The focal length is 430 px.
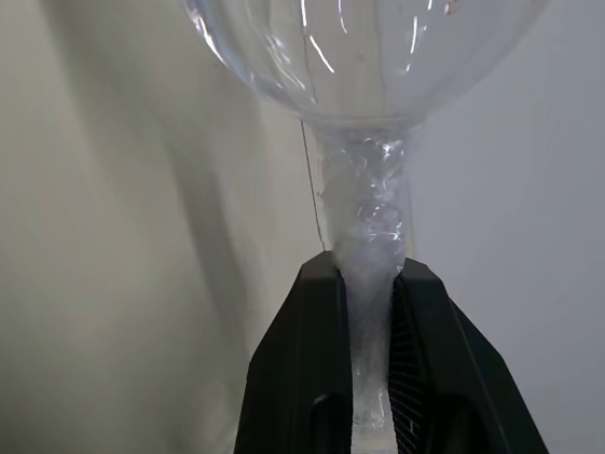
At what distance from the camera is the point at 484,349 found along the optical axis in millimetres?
66

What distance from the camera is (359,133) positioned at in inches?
2.96

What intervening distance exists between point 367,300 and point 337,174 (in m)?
0.025

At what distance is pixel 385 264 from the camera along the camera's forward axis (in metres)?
0.079

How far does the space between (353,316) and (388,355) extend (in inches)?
0.42

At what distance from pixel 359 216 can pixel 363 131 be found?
15 mm

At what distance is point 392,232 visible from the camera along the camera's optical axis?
77 millimetres

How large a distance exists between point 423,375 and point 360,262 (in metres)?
0.024

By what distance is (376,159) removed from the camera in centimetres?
7.5

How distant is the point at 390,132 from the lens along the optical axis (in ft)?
0.250

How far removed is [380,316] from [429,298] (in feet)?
0.039

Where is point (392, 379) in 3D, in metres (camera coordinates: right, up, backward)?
(0.017, -0.029, -0.079)

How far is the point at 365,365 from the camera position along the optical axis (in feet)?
0.274

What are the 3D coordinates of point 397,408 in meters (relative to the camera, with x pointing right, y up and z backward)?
(0.017, -0.032, -0.075)

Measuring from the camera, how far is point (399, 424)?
0.073 meters

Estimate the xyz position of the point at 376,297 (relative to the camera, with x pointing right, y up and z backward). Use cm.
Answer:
(1.4, -1.3, -8.1)

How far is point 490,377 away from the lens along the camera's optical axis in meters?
0.062
